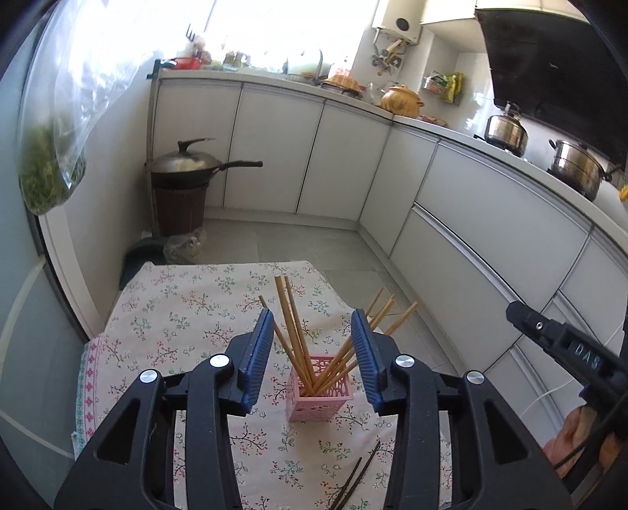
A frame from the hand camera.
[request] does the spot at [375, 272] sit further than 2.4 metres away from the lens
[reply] No.
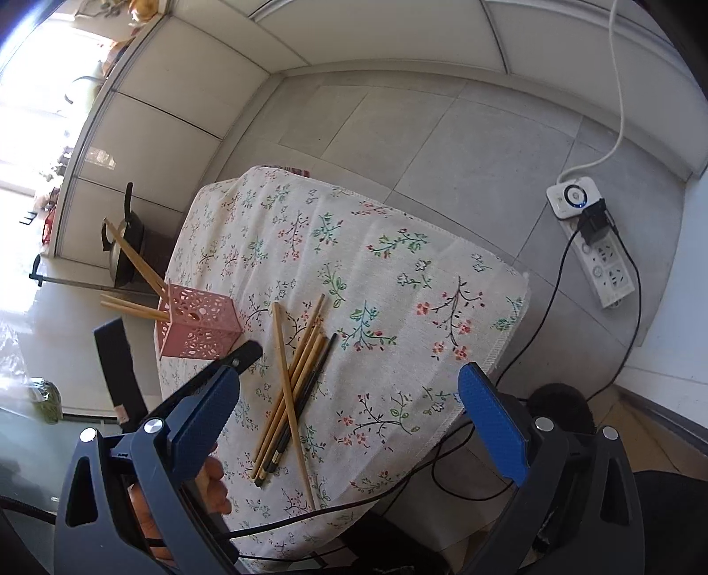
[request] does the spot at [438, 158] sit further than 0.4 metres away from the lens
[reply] Yes.
